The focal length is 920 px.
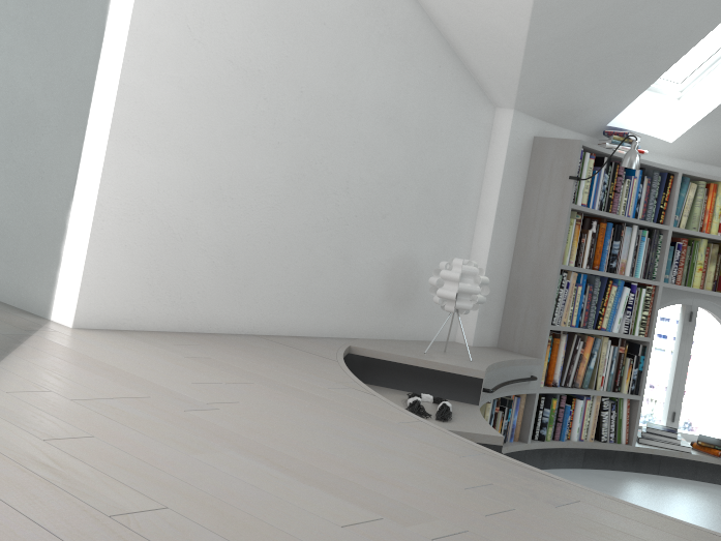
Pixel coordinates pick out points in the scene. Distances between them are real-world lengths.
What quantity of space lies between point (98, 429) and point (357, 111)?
2.77 m

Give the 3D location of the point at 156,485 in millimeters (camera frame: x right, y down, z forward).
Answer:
(-417, 441, 1951)

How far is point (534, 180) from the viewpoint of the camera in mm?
5716

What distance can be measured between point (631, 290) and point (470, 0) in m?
2.35

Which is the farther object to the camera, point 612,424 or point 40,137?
point 612,424

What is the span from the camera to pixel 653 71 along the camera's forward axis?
548 cm

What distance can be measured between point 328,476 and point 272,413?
0.61 metres

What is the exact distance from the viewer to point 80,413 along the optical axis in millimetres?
2435

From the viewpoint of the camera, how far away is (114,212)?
379 centimetres

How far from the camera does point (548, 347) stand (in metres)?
5.69

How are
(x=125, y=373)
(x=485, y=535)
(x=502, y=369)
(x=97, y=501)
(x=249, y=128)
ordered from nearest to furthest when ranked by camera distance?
1. (x=97, y=501)
2. (x=485, y=535)
3. (x=125, y=373)
4. (x=249, y=128)
5. (x=502, y=369)

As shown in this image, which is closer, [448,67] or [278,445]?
[278,445]

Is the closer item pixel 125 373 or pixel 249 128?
pixel 125 373

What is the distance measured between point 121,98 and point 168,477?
6.95ft

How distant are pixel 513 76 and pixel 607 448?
8.36 ft

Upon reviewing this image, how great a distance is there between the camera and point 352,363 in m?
4.66

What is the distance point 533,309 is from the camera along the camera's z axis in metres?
5.64

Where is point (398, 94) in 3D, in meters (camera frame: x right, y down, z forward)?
(0.21, -0.96, 4.93)

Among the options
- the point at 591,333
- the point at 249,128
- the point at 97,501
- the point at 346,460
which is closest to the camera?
the point at 97,501

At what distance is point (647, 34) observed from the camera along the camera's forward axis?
199 inches

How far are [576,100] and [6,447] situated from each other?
173 inches

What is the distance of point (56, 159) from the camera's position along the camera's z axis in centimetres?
395

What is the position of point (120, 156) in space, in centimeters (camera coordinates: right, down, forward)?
(-97, -46, 377)
